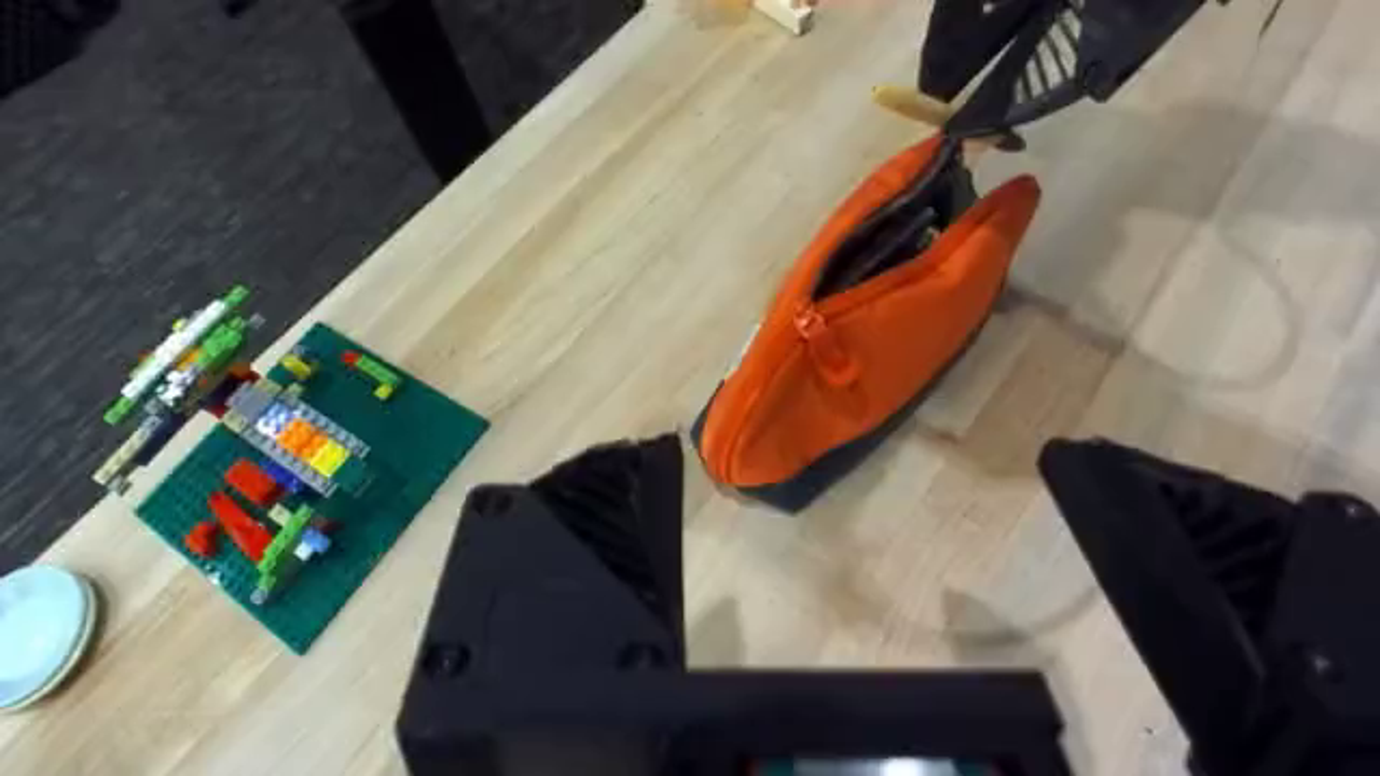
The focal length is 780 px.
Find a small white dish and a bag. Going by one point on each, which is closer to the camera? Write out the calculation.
Small white dish: at (33, 634), depth ≈ 44.3 cm
Bag: at (863, 367), depth ≈ 38.0 cm
Depths: 38.0 < 44.3
Closer: bag
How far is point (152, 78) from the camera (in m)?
2.316
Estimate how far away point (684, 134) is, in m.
0.578
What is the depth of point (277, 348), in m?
0.535
